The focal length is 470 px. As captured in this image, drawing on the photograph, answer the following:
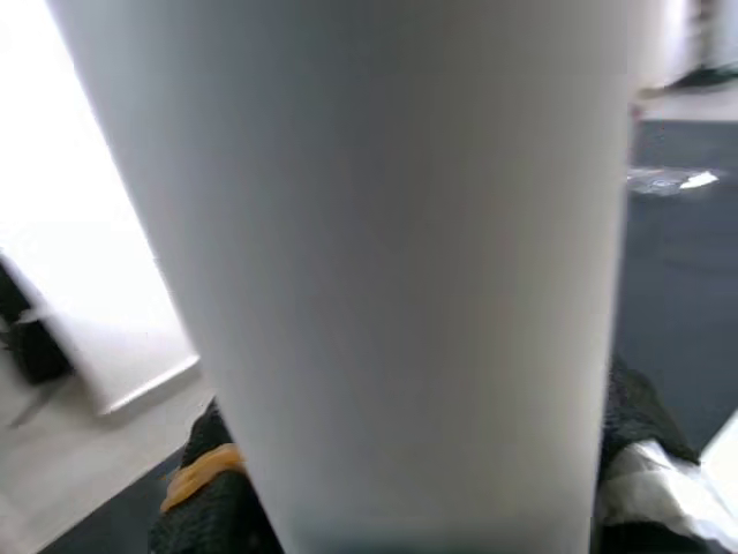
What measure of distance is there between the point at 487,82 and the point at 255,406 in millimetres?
45

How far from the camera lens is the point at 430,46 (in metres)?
0.039

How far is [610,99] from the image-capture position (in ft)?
0.144

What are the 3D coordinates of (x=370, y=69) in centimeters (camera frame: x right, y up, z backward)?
(0.0, 1.7, -3.9)

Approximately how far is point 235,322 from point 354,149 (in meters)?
0.024

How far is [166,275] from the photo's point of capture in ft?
0.186

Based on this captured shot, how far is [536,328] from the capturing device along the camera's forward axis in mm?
51

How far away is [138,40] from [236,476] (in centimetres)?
5.4

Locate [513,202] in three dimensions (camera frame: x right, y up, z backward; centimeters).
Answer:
(1.4, 0.7, -4.5)

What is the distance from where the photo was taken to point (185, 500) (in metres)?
0.063

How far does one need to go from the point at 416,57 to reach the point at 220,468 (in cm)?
5.8

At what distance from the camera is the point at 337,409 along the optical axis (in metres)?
0.055

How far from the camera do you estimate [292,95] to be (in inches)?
1.59

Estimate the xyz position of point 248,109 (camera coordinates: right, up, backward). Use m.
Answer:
(-0.011, 0.014, -0.041)

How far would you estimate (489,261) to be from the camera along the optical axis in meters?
0.047

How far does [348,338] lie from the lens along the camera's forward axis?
0.050 m
